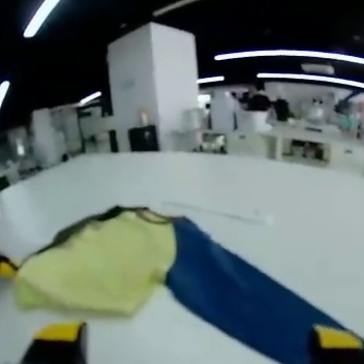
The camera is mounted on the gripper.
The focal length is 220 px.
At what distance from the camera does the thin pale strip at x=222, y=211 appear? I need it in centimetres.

Maybe 50.9 cm.

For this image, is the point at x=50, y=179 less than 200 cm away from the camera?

Yes.

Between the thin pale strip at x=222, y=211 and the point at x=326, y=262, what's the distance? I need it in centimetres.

Approximately 27.0 cm.

